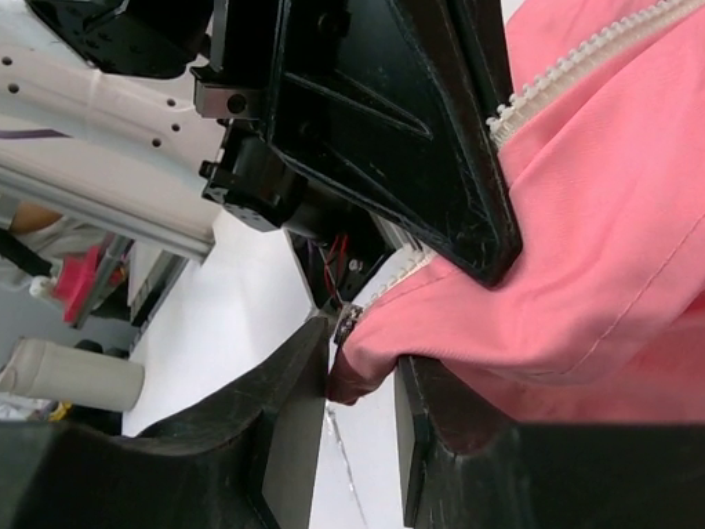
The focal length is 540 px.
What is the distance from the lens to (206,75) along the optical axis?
0.16 metres

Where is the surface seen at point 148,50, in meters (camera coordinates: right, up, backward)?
(-0.093, 0.098, -0.251)

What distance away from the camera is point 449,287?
12.8cm

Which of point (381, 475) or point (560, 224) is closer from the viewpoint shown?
point (560, 224)

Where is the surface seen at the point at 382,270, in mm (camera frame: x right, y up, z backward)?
(27, -5, -468)

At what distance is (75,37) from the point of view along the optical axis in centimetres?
26.2

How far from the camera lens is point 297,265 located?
0.60 m

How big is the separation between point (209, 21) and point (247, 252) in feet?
1.64

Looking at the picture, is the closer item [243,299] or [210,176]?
[210,176]

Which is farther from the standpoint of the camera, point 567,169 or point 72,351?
point 72,351

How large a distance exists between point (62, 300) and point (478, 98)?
5.095ft

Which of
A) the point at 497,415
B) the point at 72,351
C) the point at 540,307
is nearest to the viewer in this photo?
the point at 497,415

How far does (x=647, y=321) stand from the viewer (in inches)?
3.93

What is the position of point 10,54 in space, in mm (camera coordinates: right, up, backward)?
(-243, 149, -393)

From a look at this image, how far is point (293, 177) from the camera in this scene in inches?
18.80

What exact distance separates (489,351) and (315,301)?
44.2 cm

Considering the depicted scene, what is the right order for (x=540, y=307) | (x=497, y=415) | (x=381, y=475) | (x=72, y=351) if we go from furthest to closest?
(x=72, y=351) → (x=381, y=475) → (x=540, y=307) → (x=497, y=415)

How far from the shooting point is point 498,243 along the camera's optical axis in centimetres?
11.7

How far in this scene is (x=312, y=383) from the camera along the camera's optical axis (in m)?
0.12

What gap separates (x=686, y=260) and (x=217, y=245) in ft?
2.56

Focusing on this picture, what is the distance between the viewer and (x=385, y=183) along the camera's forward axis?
0.472ft

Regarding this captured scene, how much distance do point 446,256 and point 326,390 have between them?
0.151ft
